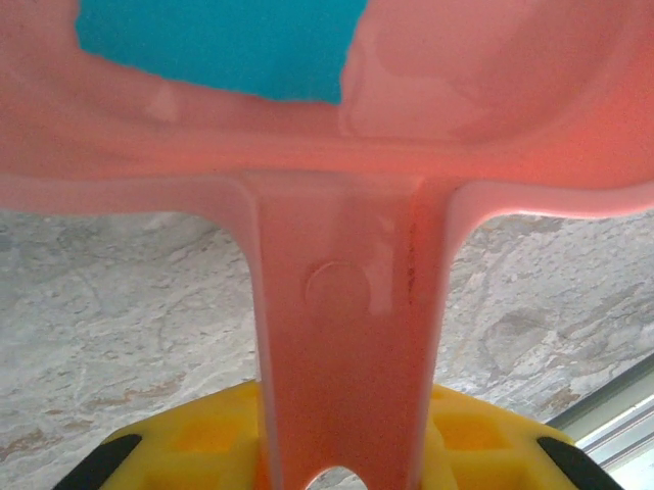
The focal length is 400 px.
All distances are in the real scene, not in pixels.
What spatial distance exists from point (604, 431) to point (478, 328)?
0.141 meters

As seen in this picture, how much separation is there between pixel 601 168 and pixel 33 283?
13.5cm

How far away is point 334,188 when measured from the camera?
0.052 metres

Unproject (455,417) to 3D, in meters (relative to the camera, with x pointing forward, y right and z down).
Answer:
(0.067, 0.021, 0.029)

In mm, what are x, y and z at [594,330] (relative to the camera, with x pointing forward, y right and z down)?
(168, 111, 36)

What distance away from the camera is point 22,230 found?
100 millimetres

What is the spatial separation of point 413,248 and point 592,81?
0.056 metres

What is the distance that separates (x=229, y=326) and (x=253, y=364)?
0.068 feet

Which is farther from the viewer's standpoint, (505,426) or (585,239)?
(585,239)

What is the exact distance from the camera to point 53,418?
0.446 ft

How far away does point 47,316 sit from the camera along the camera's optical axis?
0.115 m

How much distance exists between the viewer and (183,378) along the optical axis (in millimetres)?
138

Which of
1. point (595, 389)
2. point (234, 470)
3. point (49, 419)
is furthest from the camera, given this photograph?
point (595, 389)

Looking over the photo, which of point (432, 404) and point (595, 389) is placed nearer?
point (432, 404)

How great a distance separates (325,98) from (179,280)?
0.223 ft

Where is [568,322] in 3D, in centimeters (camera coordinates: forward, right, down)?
(16.2, 9.6, 3.1)

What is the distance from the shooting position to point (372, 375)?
58 mm

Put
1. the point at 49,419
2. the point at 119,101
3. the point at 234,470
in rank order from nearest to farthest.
the point at 234,470 < the point at 119,101 < the point at 49,419

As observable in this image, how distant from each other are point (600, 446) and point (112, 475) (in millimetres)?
272

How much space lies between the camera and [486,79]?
0.083 meters

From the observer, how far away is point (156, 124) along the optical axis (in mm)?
80

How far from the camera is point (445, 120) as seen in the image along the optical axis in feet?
0.276
